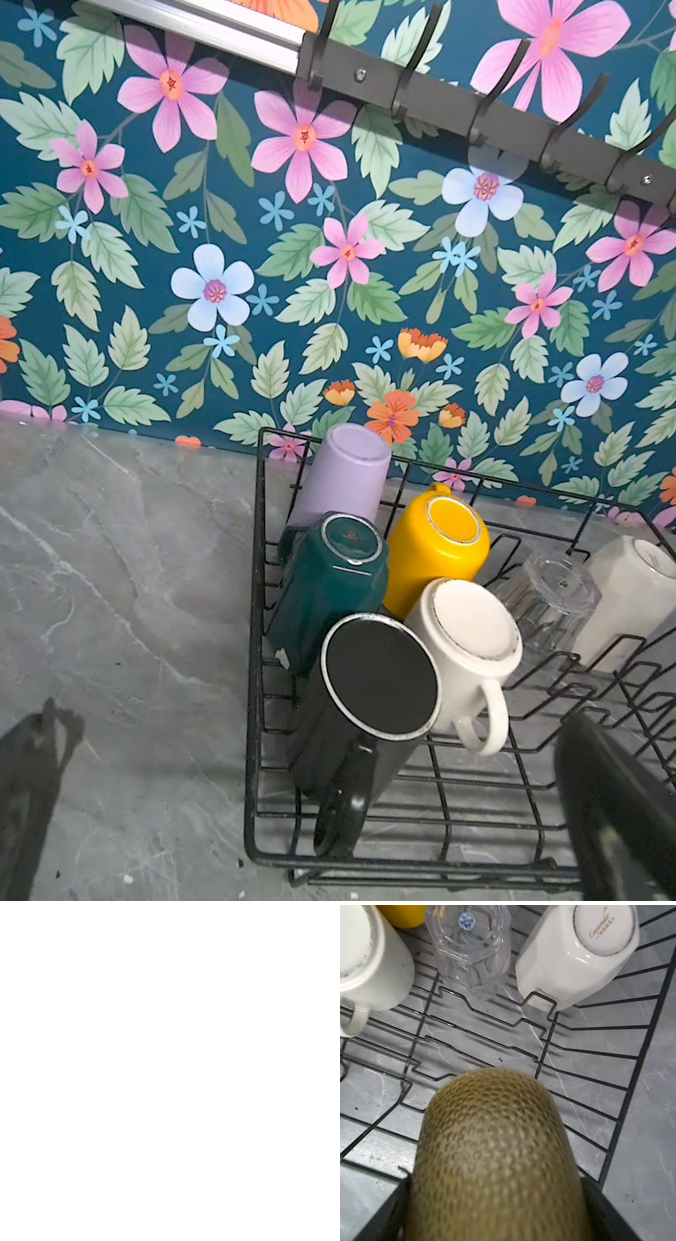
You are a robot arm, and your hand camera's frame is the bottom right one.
1. checking depth order, point <456, 936> or point <476, 1053> nearer the camera?
Point <456, 936>.
2. Please determine how far apart point <379, 1186> and point <380, 943> are.
Approximately 26.9 cm.
3. Quick check: how far is point <476, 1053> from point <482, 1147>?
Approximately 22.3 cm.
4. What is the distance between the camera and point <379, 1186>?
Approximately 29.0 cm.
5. Tell which is farther away: point <390, 1136> or point <380, 943>.
Point <390, 1136>.
